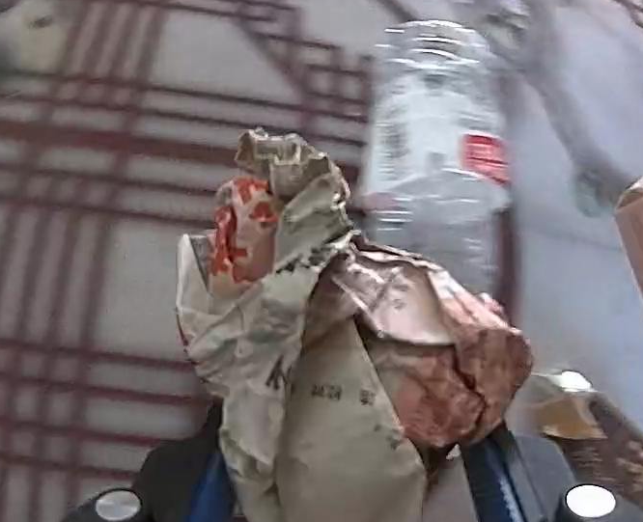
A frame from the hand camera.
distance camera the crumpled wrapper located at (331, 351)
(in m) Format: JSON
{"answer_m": 0.088}
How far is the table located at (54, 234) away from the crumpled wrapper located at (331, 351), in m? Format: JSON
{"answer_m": 0.190}
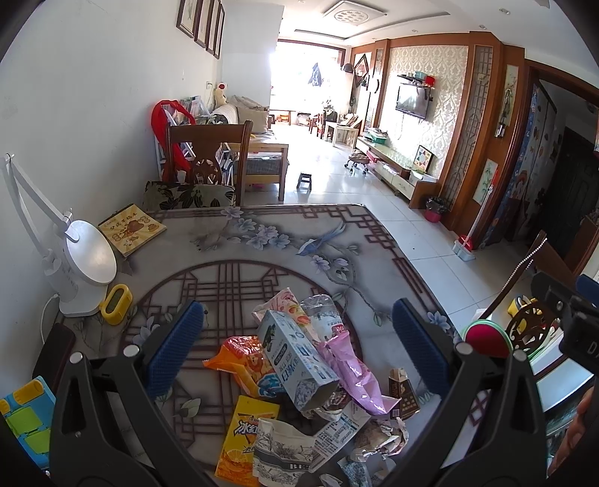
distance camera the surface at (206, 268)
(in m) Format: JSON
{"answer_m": 0.472}
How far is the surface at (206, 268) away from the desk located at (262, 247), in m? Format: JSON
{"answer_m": 0.147}
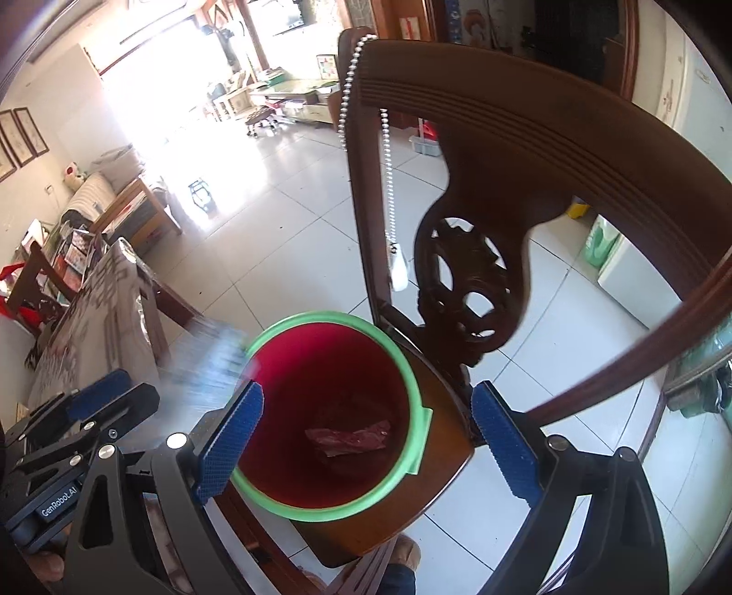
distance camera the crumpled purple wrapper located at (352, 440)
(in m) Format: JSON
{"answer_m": 0.453}
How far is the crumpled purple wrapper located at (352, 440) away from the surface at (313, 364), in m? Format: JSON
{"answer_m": 0.159}
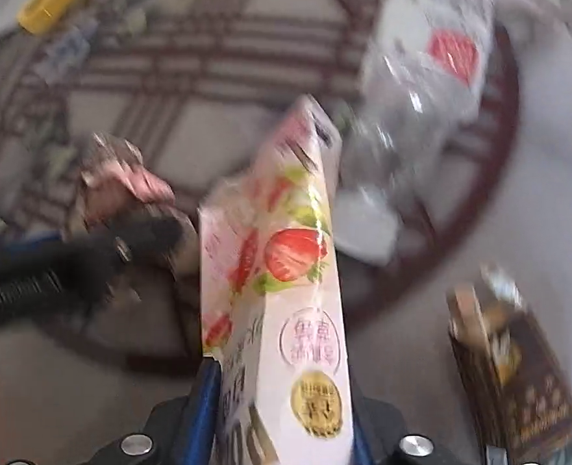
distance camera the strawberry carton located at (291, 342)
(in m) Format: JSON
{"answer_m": 0.092}
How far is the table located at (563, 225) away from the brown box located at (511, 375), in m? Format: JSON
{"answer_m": 0.083}
